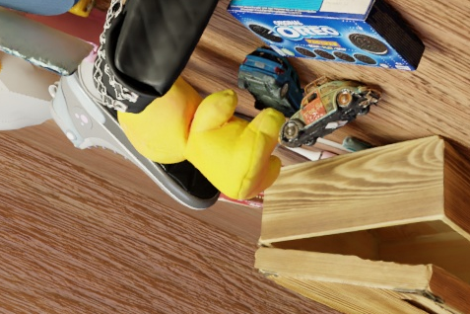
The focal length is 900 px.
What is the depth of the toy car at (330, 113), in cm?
90.0
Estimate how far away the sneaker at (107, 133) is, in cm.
116.7
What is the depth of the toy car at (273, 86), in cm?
93.2
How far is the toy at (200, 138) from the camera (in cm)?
96.5
